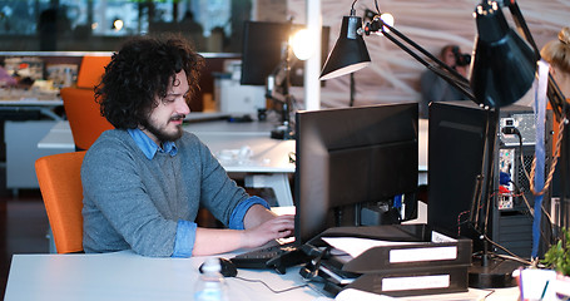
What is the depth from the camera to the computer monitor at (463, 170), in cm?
280.9
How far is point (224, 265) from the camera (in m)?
2.76
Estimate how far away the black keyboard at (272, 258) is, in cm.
280.6
